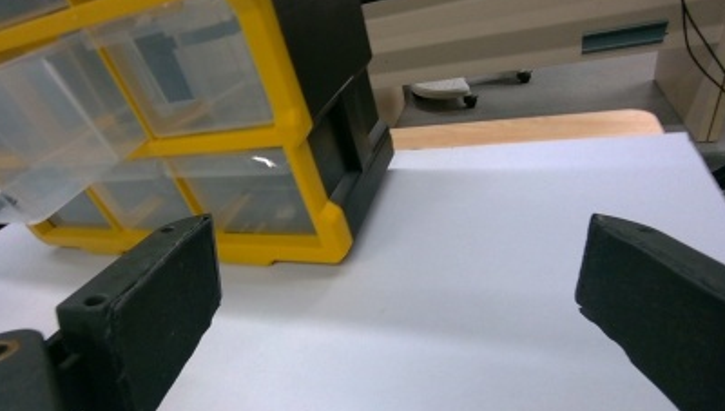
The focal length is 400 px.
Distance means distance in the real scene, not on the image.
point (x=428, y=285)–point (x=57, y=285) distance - 37 centimetres
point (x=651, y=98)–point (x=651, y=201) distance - 169 centimetres
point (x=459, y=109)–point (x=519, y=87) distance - 33 centimetres
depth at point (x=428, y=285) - 27 centimetres
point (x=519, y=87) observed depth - 197 centimetres
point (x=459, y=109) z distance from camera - 194 centimetres
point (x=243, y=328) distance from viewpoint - 28 centimetres
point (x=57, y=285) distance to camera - 39 centimetres
